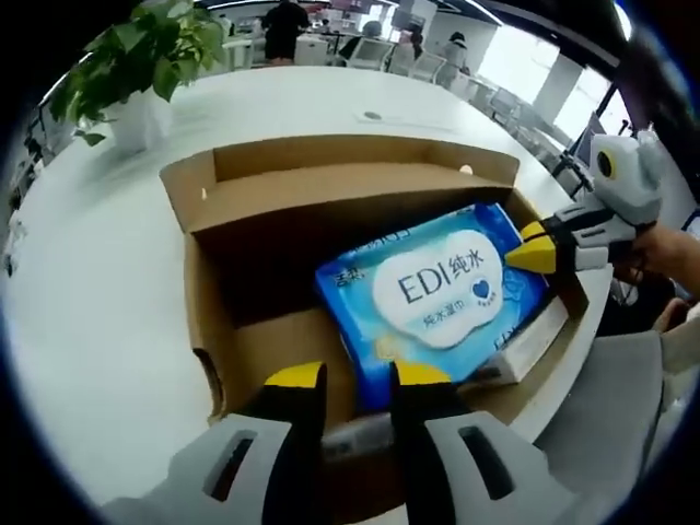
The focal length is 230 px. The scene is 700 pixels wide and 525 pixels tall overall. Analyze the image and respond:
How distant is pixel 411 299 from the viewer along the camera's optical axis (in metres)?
0.14

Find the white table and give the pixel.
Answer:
[88, 273]

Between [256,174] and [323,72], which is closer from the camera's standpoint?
[256,174]

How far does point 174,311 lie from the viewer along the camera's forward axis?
0.15 meters

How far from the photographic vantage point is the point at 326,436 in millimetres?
110

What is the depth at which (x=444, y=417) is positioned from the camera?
0.06 metres

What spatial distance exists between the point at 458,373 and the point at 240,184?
240 millimetres

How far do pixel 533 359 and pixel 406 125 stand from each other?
1.567 ft

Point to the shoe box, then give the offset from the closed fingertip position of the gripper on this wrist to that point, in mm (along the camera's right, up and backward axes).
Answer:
(208,317), offset (-70, 23, 31)

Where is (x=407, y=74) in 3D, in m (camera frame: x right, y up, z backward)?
(0.615, 2.343, -2.179)

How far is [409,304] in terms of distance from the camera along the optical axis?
0.465 feet

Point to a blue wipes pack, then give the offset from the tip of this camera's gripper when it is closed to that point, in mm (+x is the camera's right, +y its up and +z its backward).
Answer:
(438, 287), offset (56, 33, -25)

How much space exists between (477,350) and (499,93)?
5084 millimetres

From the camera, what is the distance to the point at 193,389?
0.12m

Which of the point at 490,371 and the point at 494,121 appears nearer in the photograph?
the point at 490,371

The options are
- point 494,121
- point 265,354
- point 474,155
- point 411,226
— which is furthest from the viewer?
point 494,121

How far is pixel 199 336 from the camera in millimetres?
76

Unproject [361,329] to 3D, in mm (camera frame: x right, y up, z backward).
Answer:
(2, -42, -136)

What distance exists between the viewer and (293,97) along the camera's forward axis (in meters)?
0.42

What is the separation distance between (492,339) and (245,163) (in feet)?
0.94
